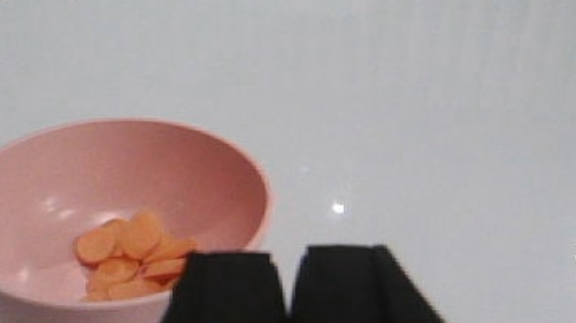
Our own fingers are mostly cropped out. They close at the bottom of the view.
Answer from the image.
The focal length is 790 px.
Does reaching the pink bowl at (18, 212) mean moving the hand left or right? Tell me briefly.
Left, as far as I can tell.

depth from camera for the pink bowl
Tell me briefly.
Close to 366 millimeters.

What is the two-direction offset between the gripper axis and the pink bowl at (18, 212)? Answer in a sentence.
It's 120 millimeters left and 109 millimeters down in the gripper's frame.

